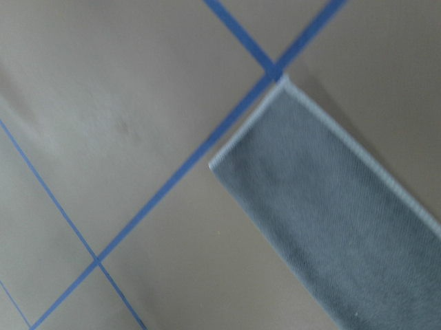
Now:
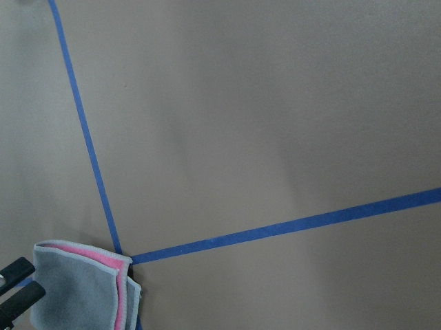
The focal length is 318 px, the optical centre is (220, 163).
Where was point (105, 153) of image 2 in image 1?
out of view
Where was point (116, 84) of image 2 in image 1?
out of view
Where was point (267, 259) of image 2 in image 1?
out of view
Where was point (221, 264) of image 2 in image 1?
out of view
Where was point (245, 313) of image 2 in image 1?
out of view
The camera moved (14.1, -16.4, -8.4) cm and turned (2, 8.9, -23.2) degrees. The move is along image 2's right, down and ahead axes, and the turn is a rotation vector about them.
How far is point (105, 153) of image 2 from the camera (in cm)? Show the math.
In image 1: out of view, so can't triangulate
Depth ≈ 36.8 cm
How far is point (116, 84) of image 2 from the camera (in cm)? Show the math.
In image 1: out of view, so can't triangulate
Depth ≈ 35.6 cm
